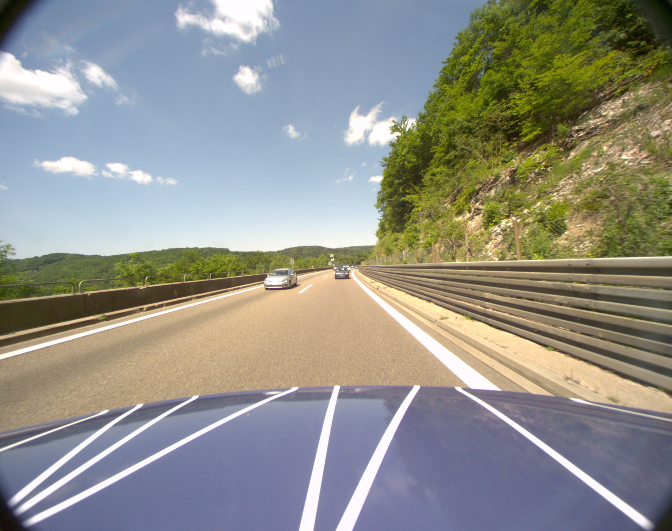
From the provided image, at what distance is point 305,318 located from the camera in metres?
7.51

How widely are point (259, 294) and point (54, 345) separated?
9.23 meters

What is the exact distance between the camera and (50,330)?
6.30 meters

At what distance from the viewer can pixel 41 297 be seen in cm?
962

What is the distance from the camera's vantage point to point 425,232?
64.8 feet

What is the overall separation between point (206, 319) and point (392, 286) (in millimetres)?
9626

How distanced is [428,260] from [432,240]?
2.60m

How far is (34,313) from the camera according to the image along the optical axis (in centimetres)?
608

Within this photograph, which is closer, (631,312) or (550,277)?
(631,312)

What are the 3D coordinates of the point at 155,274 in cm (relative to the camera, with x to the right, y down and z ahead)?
(-1289, 48, 1671)

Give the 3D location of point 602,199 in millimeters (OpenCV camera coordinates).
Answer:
(6618, -1718, 5894)

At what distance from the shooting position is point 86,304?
7.34m

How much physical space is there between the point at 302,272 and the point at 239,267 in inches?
551

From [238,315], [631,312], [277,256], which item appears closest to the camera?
[631,312]

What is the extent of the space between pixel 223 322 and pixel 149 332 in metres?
1.85

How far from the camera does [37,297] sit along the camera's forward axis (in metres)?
9.55

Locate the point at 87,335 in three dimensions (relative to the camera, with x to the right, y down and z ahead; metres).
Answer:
(-6.67, 1.79, 6.30)

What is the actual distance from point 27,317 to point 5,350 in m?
1.24

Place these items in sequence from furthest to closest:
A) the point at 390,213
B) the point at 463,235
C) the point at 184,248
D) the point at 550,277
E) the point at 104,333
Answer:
1. the point at 390,213
2. the point at 184,248
3. the point at 463,235
4. the point at 104,333
5. the point at 550,277

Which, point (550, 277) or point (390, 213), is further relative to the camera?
point (390, 213)

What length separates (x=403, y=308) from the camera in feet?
28.3

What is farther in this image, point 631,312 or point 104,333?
point 104,333

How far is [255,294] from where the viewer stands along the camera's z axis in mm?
14931
